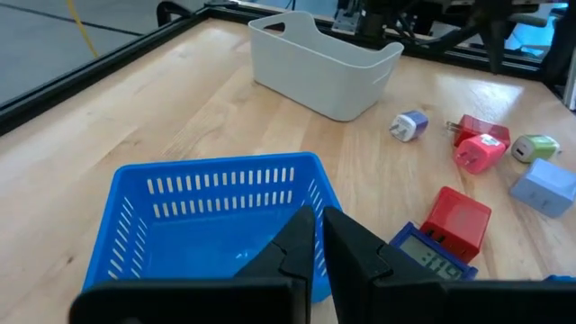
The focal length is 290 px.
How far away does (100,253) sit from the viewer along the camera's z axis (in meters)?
0.157

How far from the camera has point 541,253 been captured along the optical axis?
10.52 inches

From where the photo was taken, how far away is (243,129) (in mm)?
363

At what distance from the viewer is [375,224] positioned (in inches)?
10.77

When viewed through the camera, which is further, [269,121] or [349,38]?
[349,38]

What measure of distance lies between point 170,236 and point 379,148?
0.255m

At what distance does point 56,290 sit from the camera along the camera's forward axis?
0.201m

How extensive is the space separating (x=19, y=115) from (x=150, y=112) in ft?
0.444

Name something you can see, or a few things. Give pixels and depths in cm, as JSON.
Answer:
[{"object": "blue tray", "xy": [216, 211], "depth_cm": 25.5}]

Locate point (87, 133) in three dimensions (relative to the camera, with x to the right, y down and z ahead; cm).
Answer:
(-22.9, -3.6, 32.7)

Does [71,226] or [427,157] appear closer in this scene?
[71,226]

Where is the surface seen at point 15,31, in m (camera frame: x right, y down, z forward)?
(-2.348, -1.140, 2.479)

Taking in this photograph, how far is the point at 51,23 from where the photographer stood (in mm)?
2690

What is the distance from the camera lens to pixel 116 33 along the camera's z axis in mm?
2720

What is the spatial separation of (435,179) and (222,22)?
570 mm

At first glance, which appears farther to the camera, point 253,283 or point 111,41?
point 111,41

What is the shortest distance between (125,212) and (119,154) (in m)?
0.135

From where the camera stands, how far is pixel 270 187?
0.841ft
